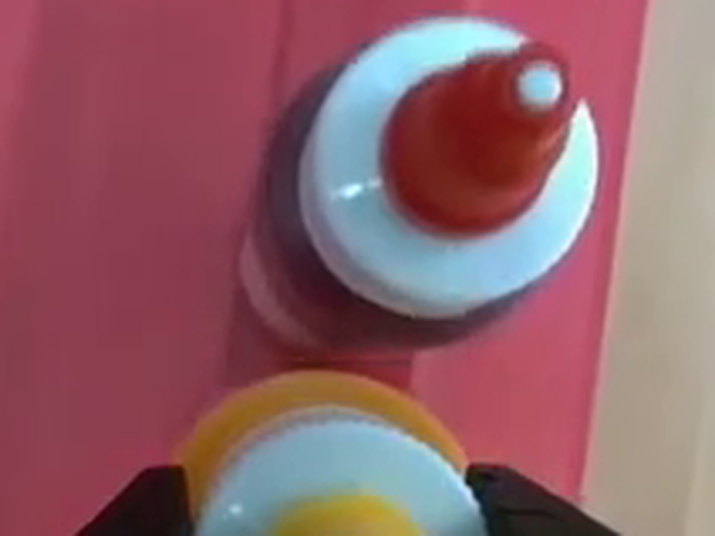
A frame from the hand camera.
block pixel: not in view
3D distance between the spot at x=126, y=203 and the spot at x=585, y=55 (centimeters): 8.8
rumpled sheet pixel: no rumpled sheet visible
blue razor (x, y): blue razor not found
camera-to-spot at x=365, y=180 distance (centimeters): 10.3
